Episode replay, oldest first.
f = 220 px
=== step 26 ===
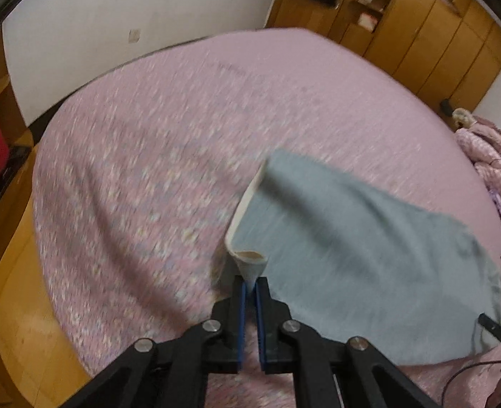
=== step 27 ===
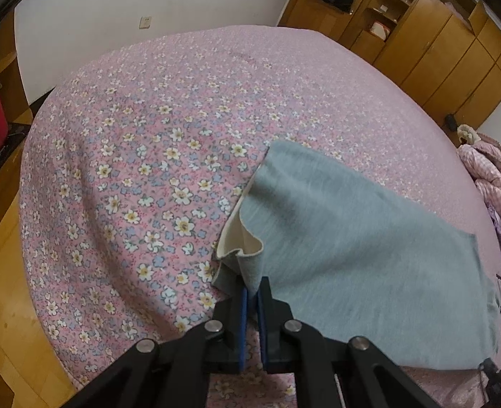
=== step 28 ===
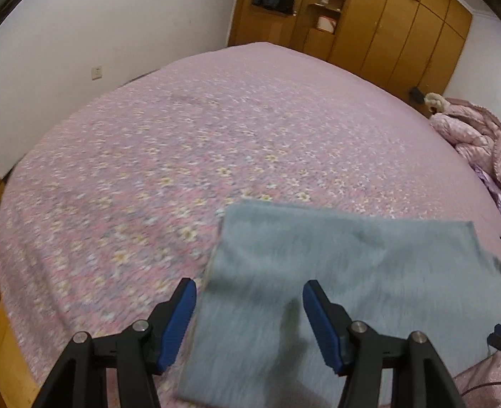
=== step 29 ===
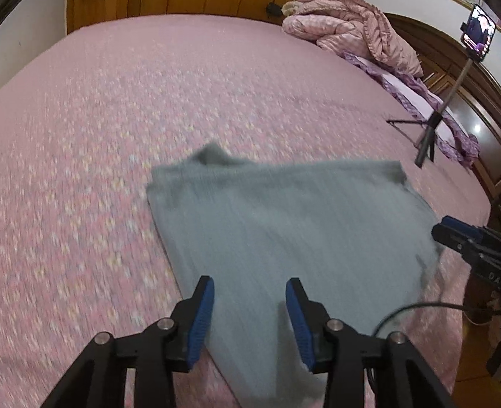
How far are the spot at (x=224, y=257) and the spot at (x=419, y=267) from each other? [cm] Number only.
21.6

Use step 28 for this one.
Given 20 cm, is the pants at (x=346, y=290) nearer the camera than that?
yep

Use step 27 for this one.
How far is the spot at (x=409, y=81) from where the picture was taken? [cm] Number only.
181.0

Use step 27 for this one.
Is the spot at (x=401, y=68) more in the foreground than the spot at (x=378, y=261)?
nope

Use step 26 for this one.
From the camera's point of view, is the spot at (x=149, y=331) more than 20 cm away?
nope

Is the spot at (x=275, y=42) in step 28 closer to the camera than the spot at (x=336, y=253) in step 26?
nope

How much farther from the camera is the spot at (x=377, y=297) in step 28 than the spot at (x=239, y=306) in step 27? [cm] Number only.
6.0

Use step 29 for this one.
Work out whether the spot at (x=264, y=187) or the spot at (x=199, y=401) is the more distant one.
spot at (x=264, y=187)

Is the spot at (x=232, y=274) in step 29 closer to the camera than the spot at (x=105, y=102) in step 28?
yep

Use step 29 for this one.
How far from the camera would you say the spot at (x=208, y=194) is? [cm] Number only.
17.4

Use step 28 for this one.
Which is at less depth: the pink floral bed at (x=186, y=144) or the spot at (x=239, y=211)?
spot at (x=239, y=211)

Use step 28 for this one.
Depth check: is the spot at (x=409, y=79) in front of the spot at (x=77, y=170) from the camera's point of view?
nope

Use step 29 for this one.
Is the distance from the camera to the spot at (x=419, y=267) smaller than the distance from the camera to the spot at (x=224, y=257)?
nope

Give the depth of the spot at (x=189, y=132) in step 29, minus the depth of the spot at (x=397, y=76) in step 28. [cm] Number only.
-175.7

